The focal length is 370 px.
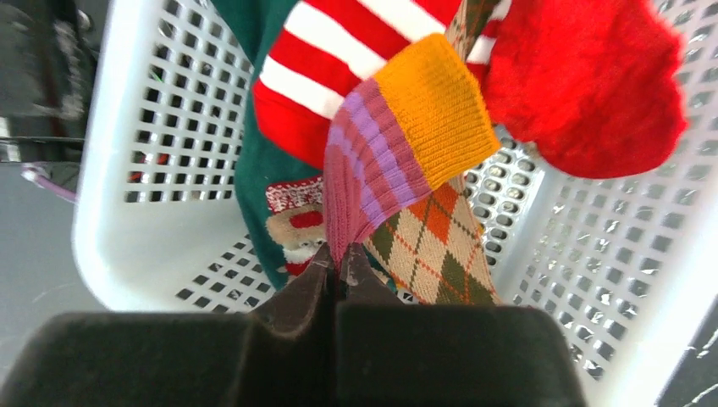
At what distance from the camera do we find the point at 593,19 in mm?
147

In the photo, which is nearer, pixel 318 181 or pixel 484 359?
pixel 484 359

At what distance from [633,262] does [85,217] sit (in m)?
0.250

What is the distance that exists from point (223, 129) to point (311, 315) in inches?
7.06

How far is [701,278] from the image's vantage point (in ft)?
0.450

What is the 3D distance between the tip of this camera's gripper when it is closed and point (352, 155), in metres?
0.043

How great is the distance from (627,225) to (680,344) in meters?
0.052

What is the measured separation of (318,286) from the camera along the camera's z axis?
0.310 ft

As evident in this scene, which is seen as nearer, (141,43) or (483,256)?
(141,43)

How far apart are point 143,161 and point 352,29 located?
123mm

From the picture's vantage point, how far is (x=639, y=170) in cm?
16.6

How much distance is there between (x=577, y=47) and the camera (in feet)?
0.509

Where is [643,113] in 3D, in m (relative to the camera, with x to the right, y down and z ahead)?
(0.122, -0.040, 0.156)

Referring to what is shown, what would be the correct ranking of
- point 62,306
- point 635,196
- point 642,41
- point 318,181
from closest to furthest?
point 642,41, point 635,196, point 318,181, point 62,306

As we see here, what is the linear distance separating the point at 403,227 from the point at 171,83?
14.6cm

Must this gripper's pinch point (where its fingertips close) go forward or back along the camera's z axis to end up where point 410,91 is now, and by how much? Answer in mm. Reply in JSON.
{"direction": "forward", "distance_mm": 21}

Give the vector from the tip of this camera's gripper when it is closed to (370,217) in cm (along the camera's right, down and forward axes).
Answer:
(1.2, -1.3, 0.8)

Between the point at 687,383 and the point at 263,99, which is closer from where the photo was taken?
the point at 263,99

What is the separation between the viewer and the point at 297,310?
7.9 centimetres

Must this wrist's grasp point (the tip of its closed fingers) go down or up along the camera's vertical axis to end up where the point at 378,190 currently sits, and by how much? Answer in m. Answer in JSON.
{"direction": "up", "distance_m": 0.025}

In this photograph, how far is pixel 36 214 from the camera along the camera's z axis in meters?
0.296

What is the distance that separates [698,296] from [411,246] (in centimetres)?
12.8

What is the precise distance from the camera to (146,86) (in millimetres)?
168

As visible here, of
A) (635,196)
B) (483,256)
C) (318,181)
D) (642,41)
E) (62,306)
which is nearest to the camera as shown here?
(642,41)

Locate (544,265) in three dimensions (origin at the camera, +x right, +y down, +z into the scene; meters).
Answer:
(0.108, 0.034, 0.215)

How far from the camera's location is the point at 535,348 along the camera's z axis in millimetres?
32

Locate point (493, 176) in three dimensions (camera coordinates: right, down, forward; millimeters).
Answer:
(86, -20, 236)
